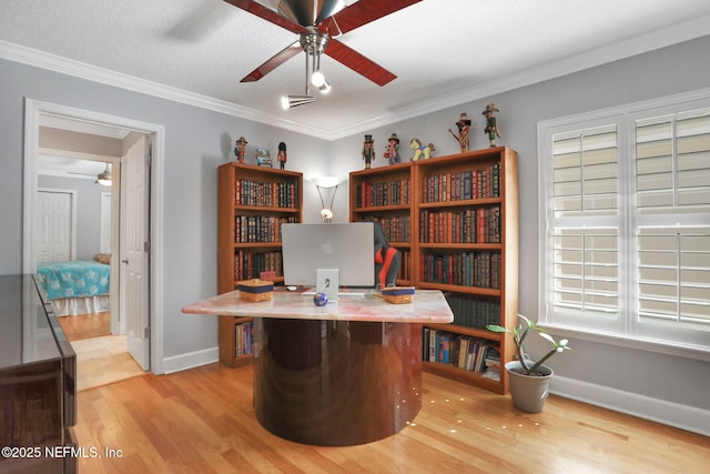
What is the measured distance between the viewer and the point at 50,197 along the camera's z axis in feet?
23.5

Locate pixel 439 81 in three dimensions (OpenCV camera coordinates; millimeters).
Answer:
(754, -1380, 3176)

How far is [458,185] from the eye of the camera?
10.5 feet

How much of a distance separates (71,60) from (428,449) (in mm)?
3731

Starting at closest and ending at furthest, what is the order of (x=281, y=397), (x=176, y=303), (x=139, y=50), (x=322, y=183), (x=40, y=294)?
(x=40, y=294) → (x=281, y=397) → (x=139, y=50) → (x=176, y=303) → (x=322, y=183)

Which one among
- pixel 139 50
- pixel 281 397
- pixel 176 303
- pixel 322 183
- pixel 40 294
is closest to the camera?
pixel 40 294

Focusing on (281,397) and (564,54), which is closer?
(281,397)

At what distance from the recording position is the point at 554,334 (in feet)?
9.36

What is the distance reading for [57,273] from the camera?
536cm

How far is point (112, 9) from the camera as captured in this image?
213cm

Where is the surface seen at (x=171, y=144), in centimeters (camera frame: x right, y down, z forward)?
(-172, -86, 335)

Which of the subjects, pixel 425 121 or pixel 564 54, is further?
pixel 425 121

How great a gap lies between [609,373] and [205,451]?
9.16ft

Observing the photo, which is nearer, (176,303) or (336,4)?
(336,4)

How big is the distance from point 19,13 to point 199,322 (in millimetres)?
2634

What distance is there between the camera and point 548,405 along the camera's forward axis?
2.65 metres

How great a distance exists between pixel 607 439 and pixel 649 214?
1508 mm

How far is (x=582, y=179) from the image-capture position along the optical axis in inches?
107

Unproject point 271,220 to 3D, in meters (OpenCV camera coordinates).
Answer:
(-0.91, -0.18, 3.88)

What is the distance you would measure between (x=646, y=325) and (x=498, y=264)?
103 cm

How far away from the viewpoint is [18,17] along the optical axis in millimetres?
2211

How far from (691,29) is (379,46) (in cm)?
199

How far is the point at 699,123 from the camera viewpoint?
231 cm
